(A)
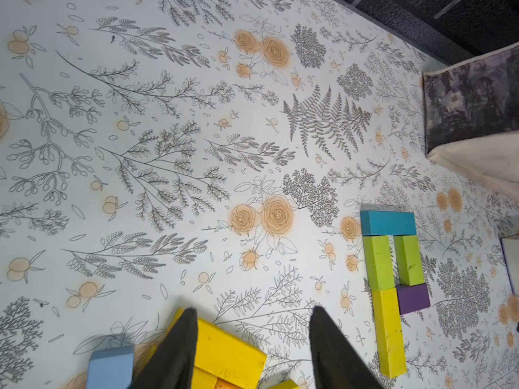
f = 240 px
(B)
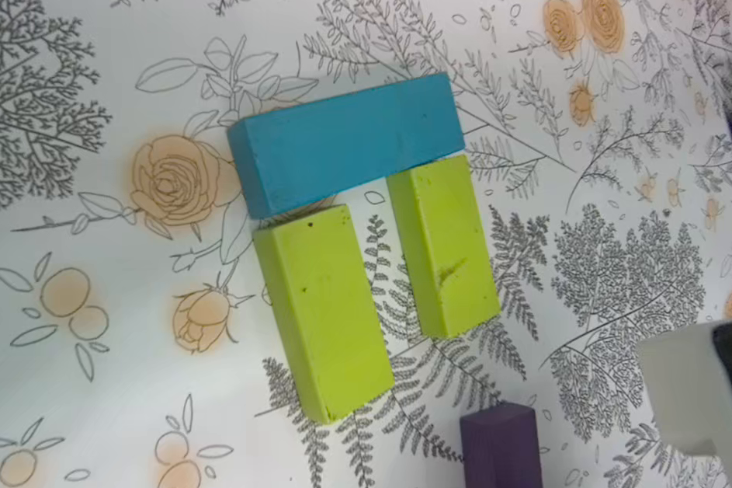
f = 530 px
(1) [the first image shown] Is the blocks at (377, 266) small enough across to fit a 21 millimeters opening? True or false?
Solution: false
